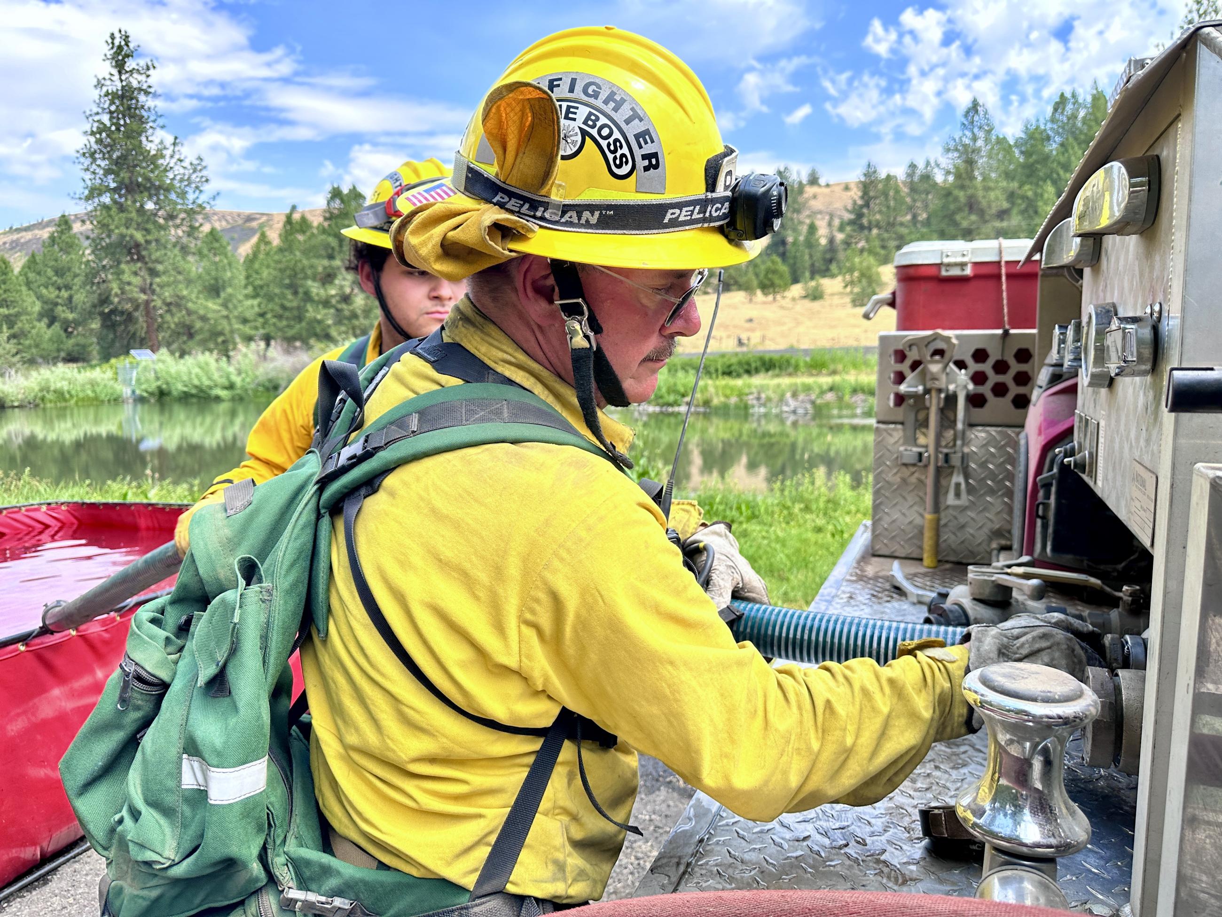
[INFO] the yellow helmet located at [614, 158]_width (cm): 23
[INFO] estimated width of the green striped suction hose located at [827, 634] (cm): 5
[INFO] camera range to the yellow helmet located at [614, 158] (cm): 126
